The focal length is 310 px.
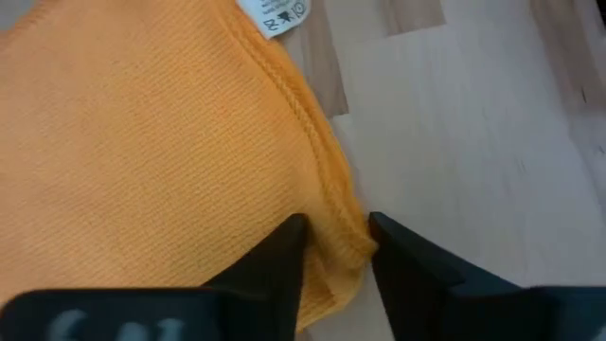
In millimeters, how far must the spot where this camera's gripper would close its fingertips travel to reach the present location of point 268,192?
26

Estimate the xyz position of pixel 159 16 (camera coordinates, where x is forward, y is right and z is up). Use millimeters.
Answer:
(120, -58, 62)

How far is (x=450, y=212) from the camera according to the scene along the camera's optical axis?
0.11 m

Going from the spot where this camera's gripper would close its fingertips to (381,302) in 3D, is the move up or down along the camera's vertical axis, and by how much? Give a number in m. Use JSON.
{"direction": "down", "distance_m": 0.025}

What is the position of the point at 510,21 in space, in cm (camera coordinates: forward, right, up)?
(11.1, 7.5, 5.6)

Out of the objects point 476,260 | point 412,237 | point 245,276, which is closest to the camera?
point 245,276

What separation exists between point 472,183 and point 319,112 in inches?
2.36

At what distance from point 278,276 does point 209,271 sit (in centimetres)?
5.6

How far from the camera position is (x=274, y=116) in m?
0.11

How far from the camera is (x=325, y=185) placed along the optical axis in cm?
10.5

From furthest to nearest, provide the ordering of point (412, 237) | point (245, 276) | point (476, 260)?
point (476, 260) → point (412, 237) → point (245, 276)

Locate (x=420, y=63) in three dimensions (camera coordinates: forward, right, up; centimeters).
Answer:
(11.3, 4.3, 4.1)

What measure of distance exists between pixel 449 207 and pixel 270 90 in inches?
3.03

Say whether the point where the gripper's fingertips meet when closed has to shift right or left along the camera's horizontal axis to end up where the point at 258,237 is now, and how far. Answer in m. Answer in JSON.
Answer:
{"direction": "left", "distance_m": 0.027}

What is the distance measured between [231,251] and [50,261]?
0.07 meters

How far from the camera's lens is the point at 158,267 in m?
0.11

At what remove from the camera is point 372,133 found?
0.369 feet

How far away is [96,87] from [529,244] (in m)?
0.17

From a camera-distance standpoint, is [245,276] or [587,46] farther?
[587,46]

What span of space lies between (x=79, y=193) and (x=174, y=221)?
0.04 m

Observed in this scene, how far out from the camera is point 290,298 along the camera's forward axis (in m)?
0.07

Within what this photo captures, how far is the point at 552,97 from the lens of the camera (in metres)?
0.11

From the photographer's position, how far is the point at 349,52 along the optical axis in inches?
4.52

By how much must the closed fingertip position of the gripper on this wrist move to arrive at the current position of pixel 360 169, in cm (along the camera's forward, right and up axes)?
(0.2, 1.0, 2.1)

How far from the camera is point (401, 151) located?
4.38 inches

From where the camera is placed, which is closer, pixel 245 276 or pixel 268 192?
pixel 245 276

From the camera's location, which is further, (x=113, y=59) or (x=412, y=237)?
(x=113, y=59)
